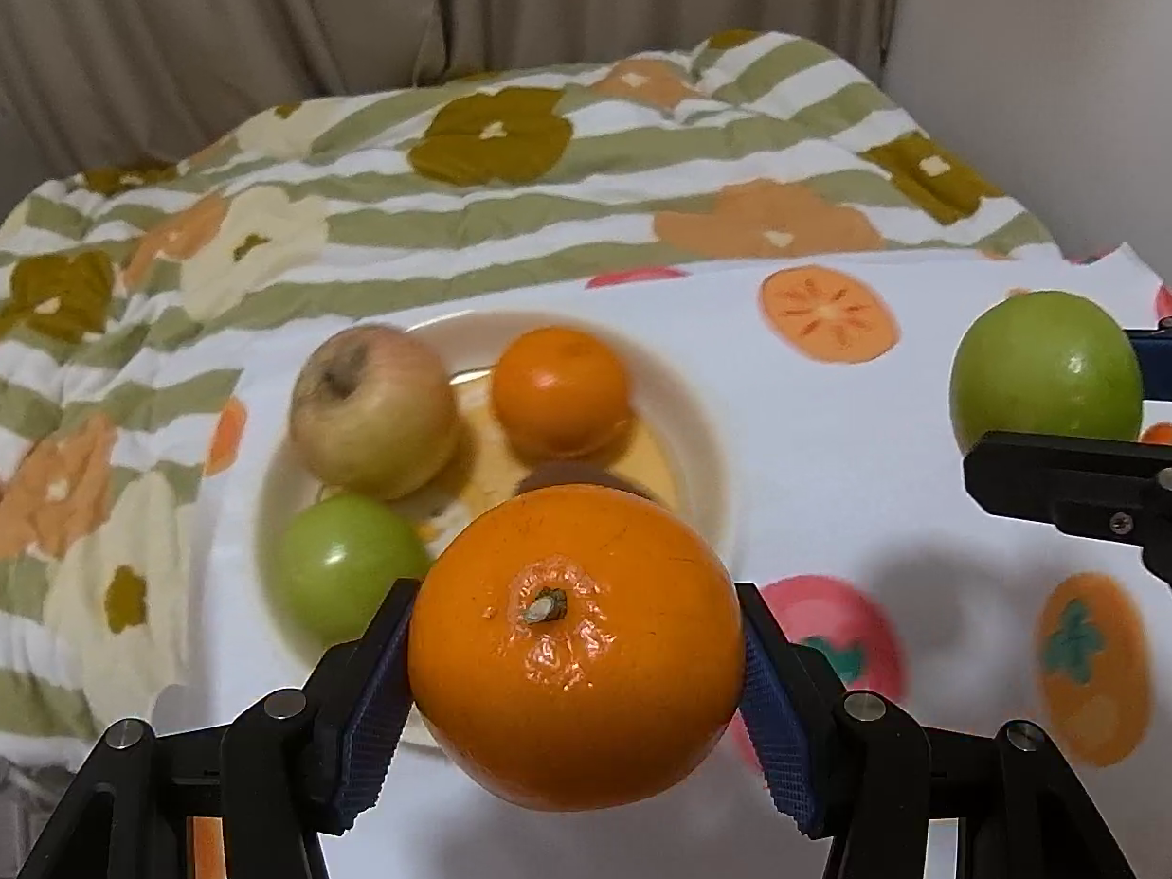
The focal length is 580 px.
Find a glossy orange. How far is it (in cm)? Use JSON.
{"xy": [557, 385], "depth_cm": 22.4}
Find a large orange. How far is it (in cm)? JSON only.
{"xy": [572, 638], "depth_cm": 8.1}
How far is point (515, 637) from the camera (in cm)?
8.1
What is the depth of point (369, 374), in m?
0.207
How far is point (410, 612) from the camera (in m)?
0.099
